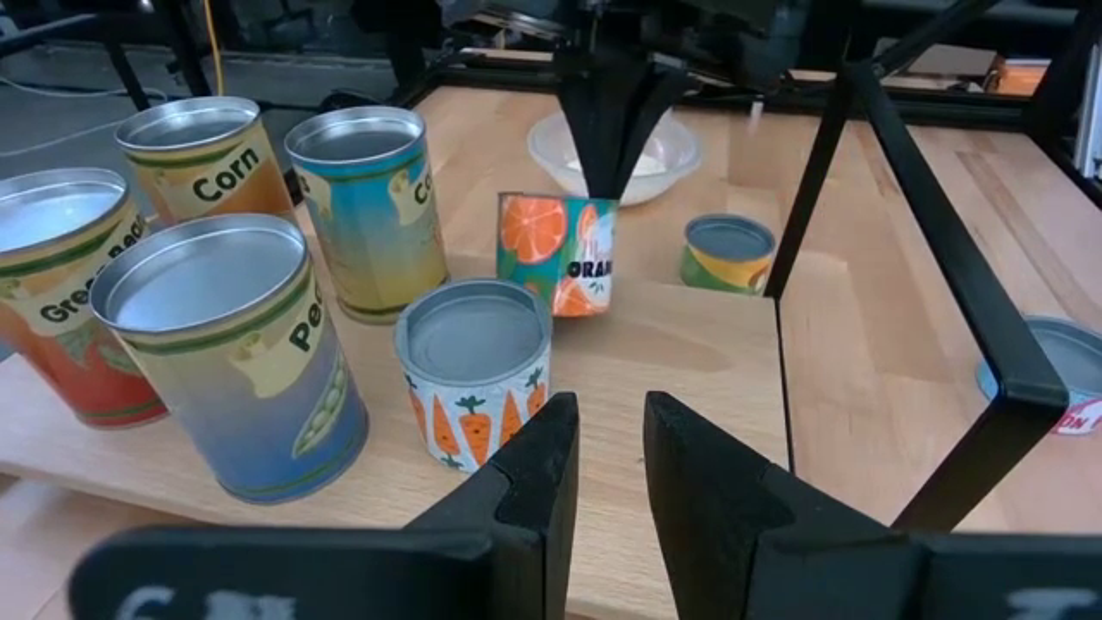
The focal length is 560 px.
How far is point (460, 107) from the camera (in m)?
0.69
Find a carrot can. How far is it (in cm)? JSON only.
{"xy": [474, 371], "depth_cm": 21.6}
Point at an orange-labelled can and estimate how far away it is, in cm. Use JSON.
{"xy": [557, 254], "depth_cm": 26.3}
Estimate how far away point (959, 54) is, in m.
0.83
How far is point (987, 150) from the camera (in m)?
0.59
